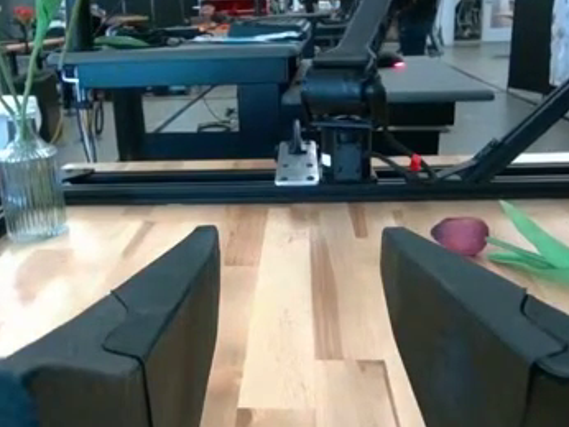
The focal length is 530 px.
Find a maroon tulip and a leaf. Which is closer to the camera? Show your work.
Maroon tulip: at (459, 232), depth ~ 45.9 cm
Leaf: at (558, 255), depth ~ 40.9 cm
Depths: 40.9 < 45.9
Closer: leaf
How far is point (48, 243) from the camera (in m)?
0.52
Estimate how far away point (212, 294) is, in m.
0.09
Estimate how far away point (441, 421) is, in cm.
8.0
